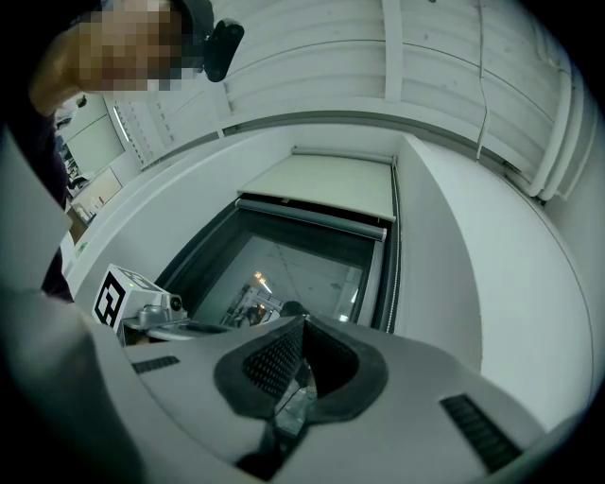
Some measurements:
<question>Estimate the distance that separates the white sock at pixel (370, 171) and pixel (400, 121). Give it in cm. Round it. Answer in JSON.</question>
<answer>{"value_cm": null}</answer>
<question>Which is nearer in depth, pixel (285, 177) or pixel (419, 185)? Answer in JSON.</question>
<answer>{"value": "pixel (419, 185)"}</answer>
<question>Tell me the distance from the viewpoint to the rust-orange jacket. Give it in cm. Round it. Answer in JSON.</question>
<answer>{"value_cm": null}</answer>
<question>Where in the image do you see a pale blind, and how far from the camera (in cm)? Answer in JSON.</question>
<answer>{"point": [325, 184], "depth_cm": 64}</answer>
